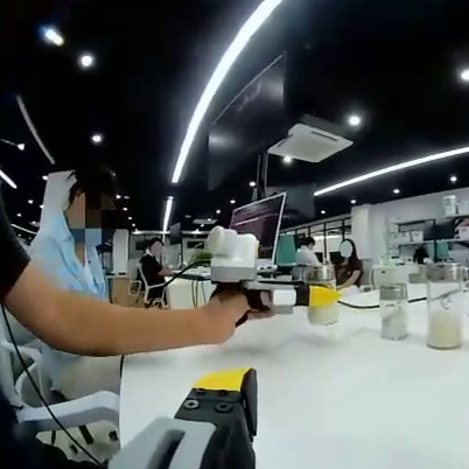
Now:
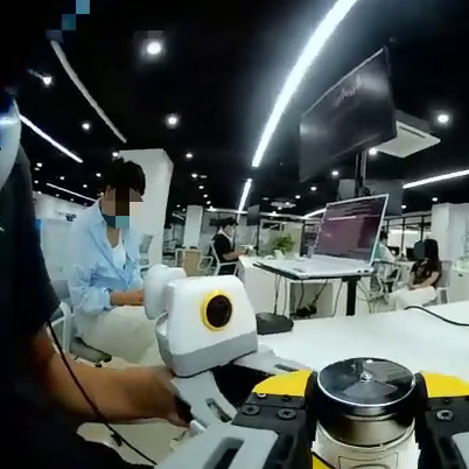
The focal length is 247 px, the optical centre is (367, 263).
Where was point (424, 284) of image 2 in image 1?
[346, 283]
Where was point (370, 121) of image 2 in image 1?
[268, 123]
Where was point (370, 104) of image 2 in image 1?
[268, 106]
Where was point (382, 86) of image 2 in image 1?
[278, 88]
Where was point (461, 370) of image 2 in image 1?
[354, 343]
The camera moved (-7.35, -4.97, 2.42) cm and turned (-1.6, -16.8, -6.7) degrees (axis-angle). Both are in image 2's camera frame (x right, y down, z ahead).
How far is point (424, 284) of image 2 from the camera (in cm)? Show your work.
Match in image 1: (346, 283)
Lens distortion: small
Corrected for the turn = (346, 283) rotated by (1.6, 16.8, 6.7) degrees = (417, 278)
Disparity in x = 417 - 424 = -7 px, too small to triangulate
Depth: about 254.3 cm
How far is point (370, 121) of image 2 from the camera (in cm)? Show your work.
Match in image 1: (268, 123)
Lens distortion: too large to triangulate
Depth: about 65.5 cm
